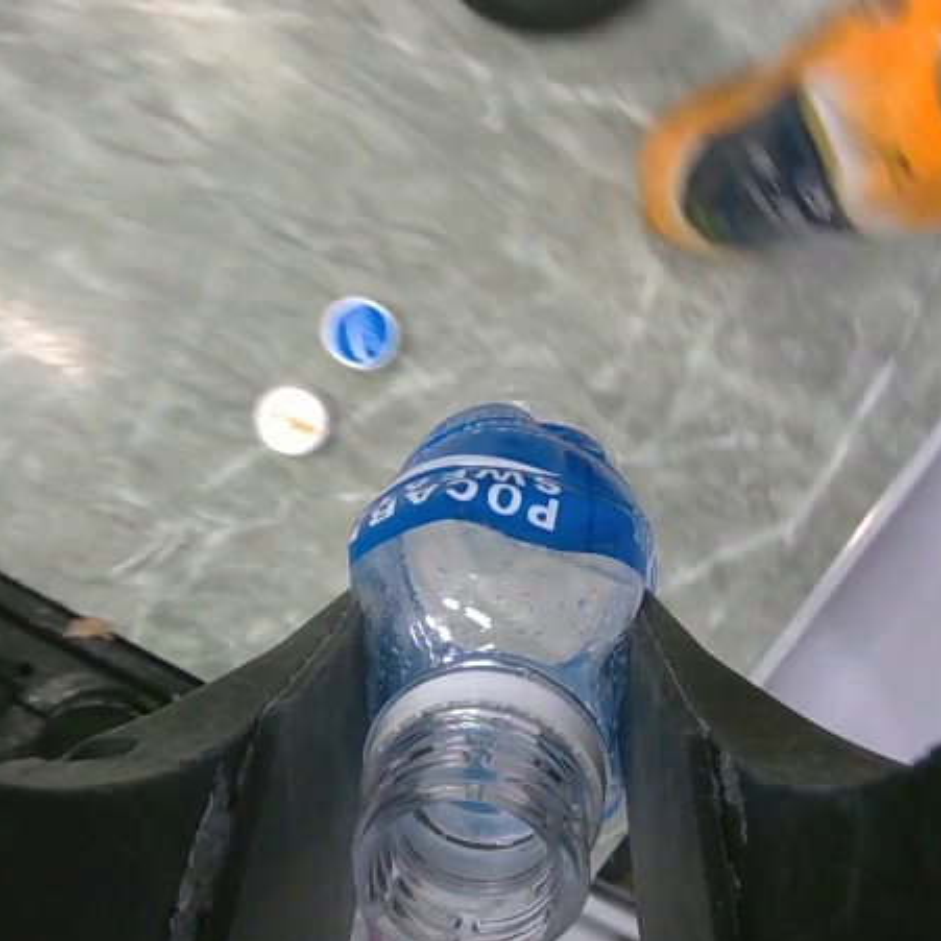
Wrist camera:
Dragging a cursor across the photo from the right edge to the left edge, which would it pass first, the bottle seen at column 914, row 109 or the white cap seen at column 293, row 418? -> the bottle
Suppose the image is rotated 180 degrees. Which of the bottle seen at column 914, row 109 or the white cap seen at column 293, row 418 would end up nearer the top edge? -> the white cap
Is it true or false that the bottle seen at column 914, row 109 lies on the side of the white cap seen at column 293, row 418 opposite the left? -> true
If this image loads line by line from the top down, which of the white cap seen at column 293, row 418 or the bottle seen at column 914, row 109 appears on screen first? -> the bottle
